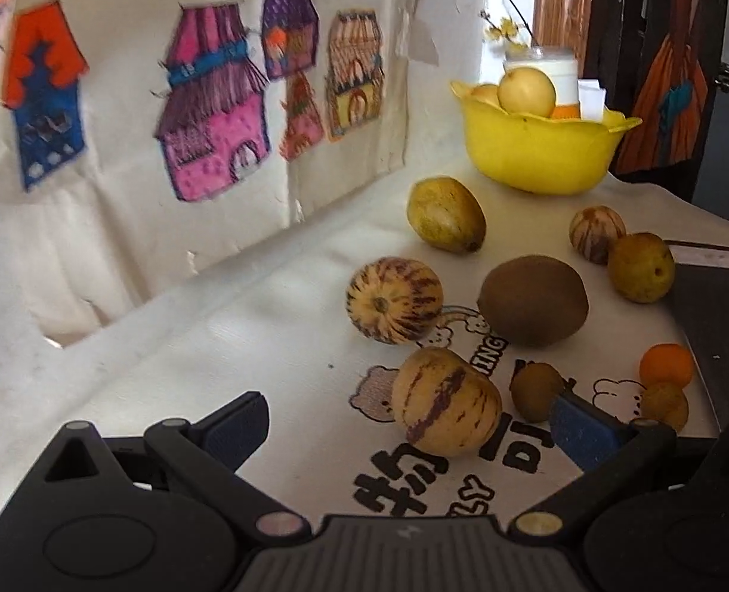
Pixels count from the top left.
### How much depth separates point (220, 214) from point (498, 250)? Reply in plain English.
Depth difference is 0.097 meters.

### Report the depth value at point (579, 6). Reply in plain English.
0.424 meters.

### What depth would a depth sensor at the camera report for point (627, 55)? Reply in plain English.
It's about 0.620 meters away.

